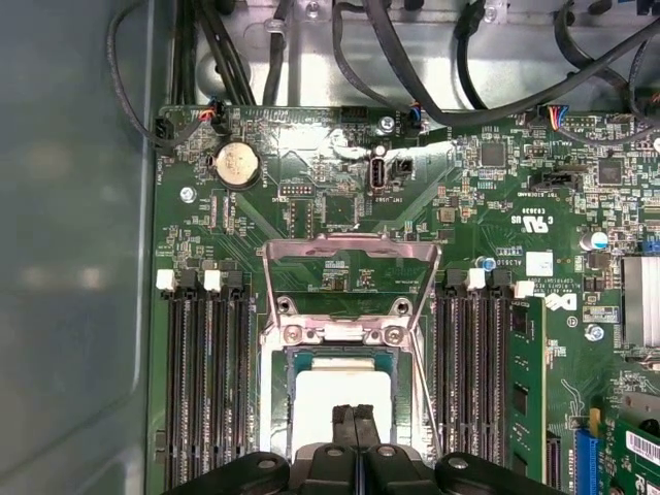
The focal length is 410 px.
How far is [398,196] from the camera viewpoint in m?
0.197

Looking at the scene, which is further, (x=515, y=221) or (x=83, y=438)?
(x=515, y=221)

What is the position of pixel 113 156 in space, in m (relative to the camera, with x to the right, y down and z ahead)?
(-0.087, -0.039, 0.164)

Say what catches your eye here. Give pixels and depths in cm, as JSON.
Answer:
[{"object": "green motherboard", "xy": [310, 206], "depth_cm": 19.6}, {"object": "cpu", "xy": [315, 403], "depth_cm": 18.3}]

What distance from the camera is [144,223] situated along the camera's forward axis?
0.617 ft

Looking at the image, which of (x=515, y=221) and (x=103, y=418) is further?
(x=515, y=221)

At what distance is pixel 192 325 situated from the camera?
188 mm

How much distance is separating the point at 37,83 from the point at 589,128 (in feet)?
0.753

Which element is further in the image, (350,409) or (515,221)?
(515,221)

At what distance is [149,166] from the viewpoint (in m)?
0.192

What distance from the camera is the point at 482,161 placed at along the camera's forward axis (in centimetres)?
19.8

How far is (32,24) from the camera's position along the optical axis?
0.117 m

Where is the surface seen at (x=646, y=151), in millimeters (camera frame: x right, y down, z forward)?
(157, -51, 200)

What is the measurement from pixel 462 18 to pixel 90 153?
0.619 feet

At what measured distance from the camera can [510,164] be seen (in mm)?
198

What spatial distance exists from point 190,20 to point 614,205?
23.6cm

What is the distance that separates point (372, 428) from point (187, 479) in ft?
0.339

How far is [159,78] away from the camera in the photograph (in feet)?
0.659
